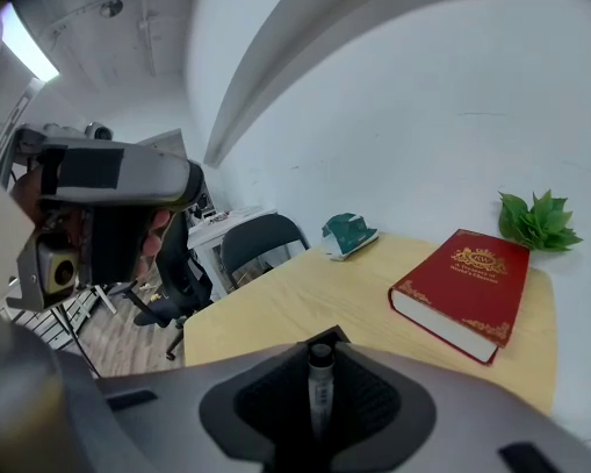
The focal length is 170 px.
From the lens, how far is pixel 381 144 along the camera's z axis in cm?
43.7

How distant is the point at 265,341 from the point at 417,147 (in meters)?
0.545

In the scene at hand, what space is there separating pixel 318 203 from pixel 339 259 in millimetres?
417

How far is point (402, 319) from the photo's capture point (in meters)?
0.229

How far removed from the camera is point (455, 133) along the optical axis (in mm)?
263

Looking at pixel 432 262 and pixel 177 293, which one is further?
pixel 177 293

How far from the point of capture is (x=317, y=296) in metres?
0.347

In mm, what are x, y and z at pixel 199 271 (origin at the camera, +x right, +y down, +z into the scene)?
(-704, 237, 1201)

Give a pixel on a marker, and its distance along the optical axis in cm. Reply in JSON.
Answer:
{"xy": [321, 388], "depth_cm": 8.9}

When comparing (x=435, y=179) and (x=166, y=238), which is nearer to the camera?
(x=435, y=179)

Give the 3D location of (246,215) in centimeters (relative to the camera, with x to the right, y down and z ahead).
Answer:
(-35.7, -15.5, 129.0)

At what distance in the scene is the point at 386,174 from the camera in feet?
1.509

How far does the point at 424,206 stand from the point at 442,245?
0.467 feet

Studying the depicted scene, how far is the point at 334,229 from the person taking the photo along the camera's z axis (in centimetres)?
44.6

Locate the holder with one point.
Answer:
(325, 335)

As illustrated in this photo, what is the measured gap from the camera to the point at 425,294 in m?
0.201

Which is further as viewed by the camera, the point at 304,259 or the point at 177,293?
the point at 177,293

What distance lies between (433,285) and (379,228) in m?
0.361

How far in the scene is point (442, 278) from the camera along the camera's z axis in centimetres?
21.6
